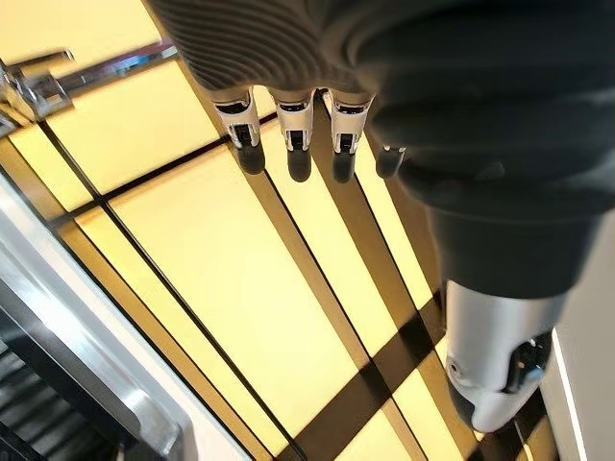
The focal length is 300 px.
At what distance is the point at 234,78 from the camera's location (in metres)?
0.084

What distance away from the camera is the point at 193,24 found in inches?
2.74

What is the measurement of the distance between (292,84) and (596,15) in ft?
0.202

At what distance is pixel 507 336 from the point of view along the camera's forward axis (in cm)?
7.8

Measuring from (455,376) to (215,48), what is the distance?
115 mm

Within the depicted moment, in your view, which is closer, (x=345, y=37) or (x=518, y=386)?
(x=345, y=37)

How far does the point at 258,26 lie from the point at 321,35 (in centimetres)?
1.5

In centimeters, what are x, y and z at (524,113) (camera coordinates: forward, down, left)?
(5.1, -2.3, -3.6)

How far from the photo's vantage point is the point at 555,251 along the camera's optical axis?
0.062 metres

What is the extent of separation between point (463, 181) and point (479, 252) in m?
0.017

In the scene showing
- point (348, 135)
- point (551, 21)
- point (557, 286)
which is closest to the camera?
point (551, 21)

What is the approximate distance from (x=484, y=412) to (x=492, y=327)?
3.6 centimetres

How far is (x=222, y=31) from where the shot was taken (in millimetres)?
69

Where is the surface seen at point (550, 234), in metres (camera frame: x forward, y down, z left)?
(0.060, -0.003, -0.047)

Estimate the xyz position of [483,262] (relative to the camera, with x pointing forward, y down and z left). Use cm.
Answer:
(6.9, 0.3, -3.9)

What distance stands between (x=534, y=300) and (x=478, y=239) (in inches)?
0.82

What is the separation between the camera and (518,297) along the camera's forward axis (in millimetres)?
71

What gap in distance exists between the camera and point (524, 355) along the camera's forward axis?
0.264 ft

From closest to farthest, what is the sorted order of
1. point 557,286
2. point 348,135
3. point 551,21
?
point 551,21, point 557,286, point 348,135

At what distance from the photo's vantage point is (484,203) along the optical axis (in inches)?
2.39

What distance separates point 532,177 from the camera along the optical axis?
0.056 meters

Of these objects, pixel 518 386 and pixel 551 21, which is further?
pixel 518 386
